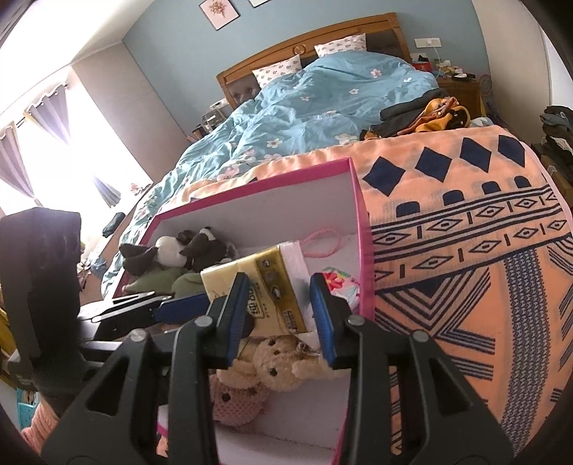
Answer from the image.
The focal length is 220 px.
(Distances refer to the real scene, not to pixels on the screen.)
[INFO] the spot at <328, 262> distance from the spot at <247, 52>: 2.26 m
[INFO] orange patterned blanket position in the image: <465, 222>
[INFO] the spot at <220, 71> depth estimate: 1.90 m
